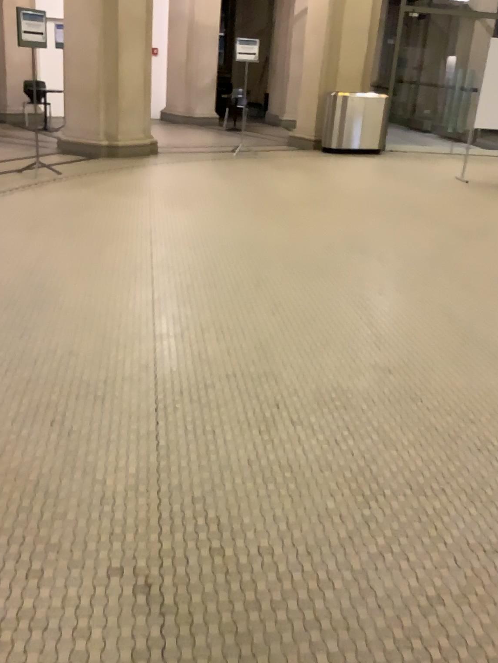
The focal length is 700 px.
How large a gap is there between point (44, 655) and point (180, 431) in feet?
4.08

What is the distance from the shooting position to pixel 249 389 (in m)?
3.33

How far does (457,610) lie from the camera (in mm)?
2052

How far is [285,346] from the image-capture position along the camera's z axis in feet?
12.6

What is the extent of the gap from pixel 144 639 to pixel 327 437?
1.32 meters

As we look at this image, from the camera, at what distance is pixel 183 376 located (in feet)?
11.2

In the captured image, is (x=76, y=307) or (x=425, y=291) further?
(x=425, y=291)

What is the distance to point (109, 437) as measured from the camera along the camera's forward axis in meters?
2.81

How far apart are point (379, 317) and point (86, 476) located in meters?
2.39

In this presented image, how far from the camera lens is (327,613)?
78.2 inches

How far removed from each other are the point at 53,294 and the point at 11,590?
2.63m

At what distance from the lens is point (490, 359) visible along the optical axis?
12.8 feet

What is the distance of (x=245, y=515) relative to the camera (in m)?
2.39

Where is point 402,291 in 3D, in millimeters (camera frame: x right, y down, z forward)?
(1062, -278, 4882)

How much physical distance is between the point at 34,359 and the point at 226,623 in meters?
1.95

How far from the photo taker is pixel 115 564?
210cm

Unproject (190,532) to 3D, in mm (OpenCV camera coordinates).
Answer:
(-192, 661, 2284)

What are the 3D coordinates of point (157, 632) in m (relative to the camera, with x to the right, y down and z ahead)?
(-0.25, 0.81, 1.87)

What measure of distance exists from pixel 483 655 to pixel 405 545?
461mm
